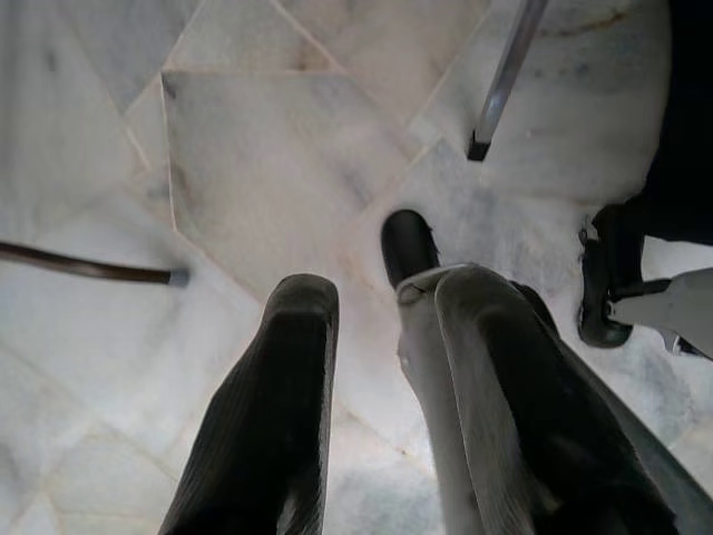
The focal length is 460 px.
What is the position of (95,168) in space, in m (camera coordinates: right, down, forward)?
(-0.366, -0.134, 0.610)

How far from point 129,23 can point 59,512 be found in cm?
72.4

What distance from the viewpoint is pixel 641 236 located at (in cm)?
59.4

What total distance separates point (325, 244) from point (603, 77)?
41.9cm

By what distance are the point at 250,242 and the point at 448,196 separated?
0.28 meters

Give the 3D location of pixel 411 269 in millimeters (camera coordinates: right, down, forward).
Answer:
(62, 2, 579)

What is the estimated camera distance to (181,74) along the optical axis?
59.1 centimetres

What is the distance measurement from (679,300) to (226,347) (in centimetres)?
55.2

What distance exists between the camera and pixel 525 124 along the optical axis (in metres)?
0.59

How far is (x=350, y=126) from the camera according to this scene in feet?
1.95

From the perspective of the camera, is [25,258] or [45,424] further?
[45,424]

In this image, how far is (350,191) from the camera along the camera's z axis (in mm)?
605

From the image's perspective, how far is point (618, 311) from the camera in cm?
57.0

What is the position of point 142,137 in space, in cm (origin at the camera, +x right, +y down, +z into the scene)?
(-29.8, -17.4, 60.3)

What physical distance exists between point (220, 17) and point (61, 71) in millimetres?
225

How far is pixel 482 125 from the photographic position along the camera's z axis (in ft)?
1.80

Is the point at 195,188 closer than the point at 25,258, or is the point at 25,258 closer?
the point at 25,258

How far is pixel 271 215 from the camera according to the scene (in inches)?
24.10

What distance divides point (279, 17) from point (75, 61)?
0.28 meters

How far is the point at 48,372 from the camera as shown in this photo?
25.87 inches
